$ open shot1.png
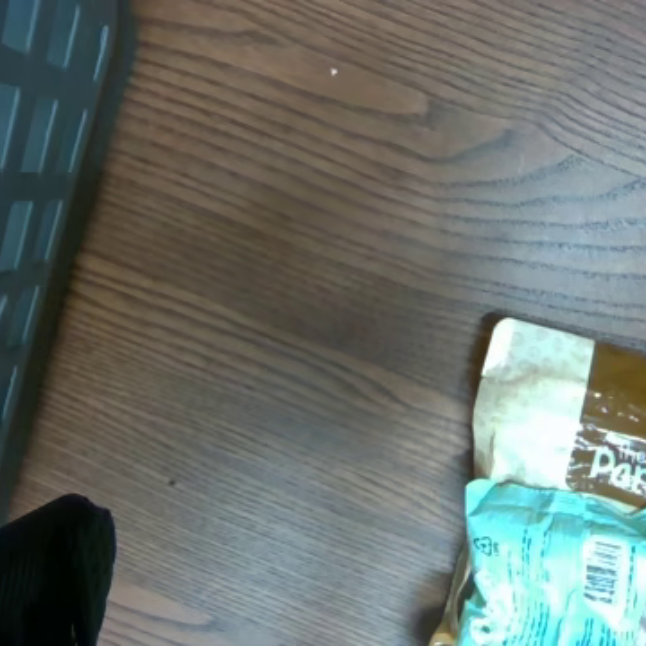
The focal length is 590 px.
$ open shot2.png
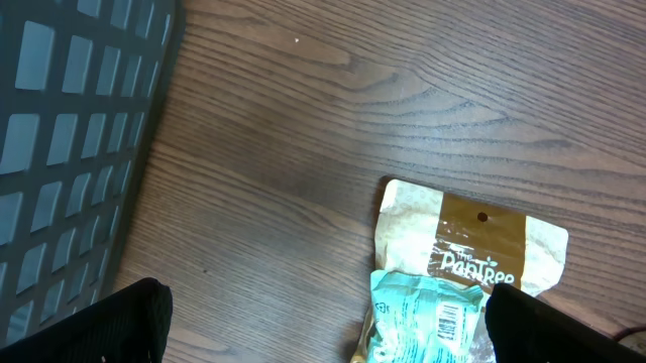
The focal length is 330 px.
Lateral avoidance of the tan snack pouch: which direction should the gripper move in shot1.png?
Left

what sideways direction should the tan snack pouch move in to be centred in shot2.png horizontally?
Left

